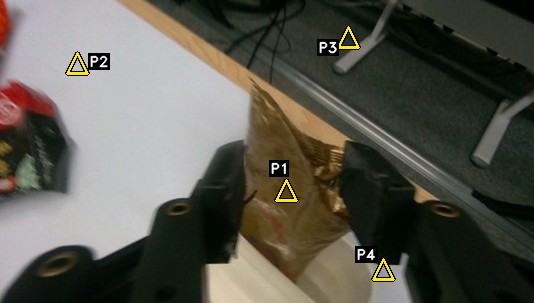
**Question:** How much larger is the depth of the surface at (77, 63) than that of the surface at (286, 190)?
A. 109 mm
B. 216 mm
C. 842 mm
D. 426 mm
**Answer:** B

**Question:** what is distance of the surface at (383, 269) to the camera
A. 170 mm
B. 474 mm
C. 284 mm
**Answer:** C

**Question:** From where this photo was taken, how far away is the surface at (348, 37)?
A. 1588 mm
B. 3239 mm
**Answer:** A

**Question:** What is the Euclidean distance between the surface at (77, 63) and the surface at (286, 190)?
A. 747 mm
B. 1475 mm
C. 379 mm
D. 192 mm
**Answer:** C

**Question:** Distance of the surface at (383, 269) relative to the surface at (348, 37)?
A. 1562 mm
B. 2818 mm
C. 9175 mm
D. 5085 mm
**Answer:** A

